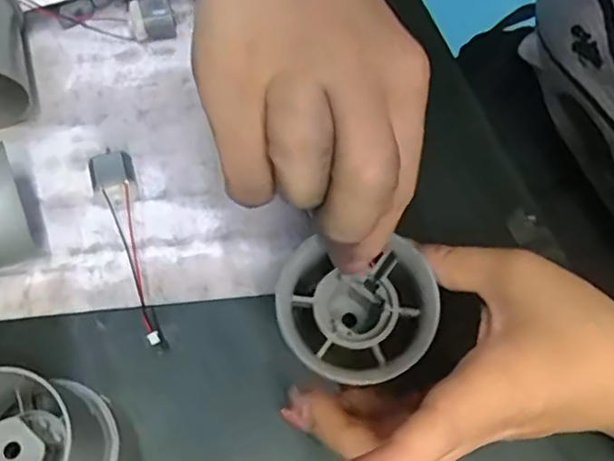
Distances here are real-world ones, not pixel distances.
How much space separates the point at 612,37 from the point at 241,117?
0.613ft

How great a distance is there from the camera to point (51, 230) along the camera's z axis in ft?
0.889

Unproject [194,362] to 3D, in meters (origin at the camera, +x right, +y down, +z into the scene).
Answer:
(-0.048, 0.056, 0.256)

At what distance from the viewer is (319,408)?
208mm

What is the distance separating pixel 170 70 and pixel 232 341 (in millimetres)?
143

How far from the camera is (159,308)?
0.848 feet

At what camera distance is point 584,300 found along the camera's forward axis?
0.680 feet

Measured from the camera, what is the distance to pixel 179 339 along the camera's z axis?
257 millimetres

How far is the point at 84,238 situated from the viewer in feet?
0.886

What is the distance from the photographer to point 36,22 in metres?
0.309

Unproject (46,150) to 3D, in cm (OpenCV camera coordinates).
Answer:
(-12.5, -3.8, 28.6)

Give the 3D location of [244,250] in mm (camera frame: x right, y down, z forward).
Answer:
(-29, 9, 272)

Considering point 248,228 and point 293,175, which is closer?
point 293,175

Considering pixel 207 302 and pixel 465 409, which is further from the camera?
pixel 207 302

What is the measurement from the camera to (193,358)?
256 mm

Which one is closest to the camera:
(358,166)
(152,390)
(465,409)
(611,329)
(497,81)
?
(358,166)

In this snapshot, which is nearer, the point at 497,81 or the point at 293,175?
the point at 293,175

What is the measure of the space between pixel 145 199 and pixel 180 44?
9.0 cm

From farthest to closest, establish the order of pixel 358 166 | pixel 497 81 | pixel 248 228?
pixel 497 81 > pixel 248 228 > pixel 358 166

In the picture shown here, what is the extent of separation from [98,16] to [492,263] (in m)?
0.236

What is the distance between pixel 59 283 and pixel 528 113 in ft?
1.012

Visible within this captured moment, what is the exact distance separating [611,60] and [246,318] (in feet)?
0.635

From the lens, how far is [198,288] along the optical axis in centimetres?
26.3
